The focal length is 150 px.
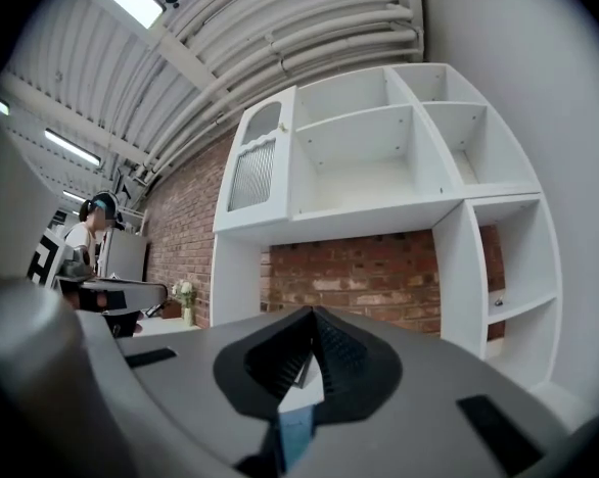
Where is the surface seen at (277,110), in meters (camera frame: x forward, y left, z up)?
(0.497, 0.095, 0.505)

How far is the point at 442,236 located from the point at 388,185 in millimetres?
266

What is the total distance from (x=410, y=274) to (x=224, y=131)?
1.970 meters

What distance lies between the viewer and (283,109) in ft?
1.558

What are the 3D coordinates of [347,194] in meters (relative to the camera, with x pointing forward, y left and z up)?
(0.565, -0.184, 0.173)

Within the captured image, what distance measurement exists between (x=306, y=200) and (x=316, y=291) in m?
0.365

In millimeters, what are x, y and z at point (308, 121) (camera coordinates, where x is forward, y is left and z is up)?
(584, -32, 531)

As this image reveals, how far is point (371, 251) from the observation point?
1.791 ft

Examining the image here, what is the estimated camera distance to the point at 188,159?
1627 millimetres

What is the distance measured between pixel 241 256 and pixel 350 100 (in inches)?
32.71

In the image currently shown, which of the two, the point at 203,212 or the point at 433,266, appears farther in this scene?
the point at 203,212

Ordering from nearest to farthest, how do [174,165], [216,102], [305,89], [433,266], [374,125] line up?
[374,125]
[433,266]
[305,89]
[216,102]
[174,165]

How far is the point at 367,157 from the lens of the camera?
0.526m

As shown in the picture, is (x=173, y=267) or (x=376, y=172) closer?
(x=376, y=172)

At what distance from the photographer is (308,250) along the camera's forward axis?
2.171 ft

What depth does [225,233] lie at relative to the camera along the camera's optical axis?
48.8 cm

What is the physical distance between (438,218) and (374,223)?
0.181 m

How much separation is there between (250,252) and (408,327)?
668mm

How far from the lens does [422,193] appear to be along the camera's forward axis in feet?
1.296

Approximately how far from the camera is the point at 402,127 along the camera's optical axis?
365mm

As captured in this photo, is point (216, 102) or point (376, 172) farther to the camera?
point (216, 102)

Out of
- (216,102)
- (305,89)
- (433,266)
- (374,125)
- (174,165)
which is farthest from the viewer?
(174,165)

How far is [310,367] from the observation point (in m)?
0.462
